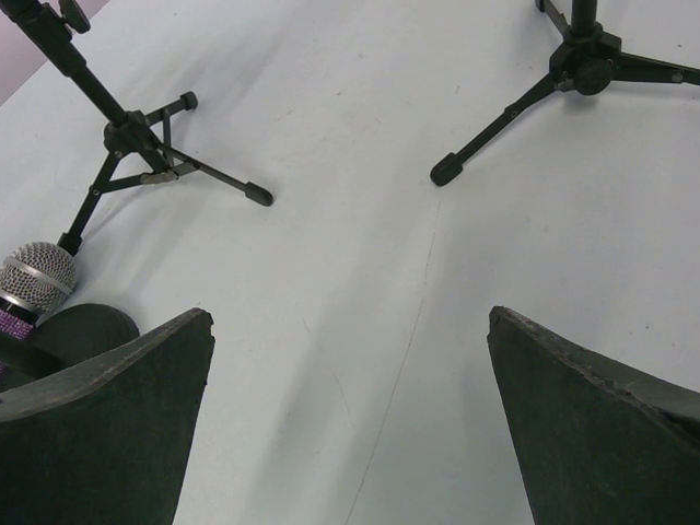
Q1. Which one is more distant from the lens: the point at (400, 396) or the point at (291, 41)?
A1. The point at (291, 41)

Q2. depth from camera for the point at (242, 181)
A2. 0.391m

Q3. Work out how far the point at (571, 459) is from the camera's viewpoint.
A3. 0.094m

